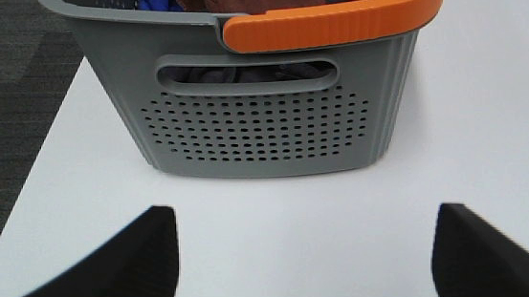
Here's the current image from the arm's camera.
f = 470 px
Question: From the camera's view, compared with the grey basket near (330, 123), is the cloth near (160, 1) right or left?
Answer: Left

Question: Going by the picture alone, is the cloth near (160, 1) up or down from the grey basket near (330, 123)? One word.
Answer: Up

